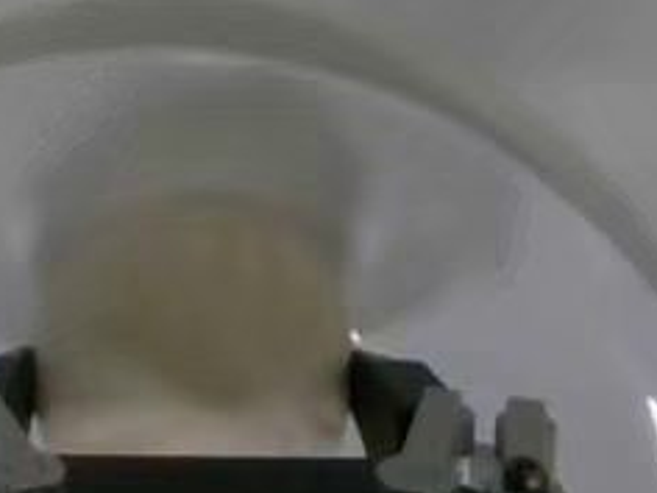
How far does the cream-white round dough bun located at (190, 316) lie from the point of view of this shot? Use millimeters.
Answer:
230
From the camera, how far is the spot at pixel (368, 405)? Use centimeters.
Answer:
22.5
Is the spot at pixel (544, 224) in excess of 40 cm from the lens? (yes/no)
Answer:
no
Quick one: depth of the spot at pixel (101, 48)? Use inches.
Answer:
9.5
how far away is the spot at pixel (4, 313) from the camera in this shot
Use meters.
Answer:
0.227
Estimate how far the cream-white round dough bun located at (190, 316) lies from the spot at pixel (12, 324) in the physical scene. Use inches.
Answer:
1.8
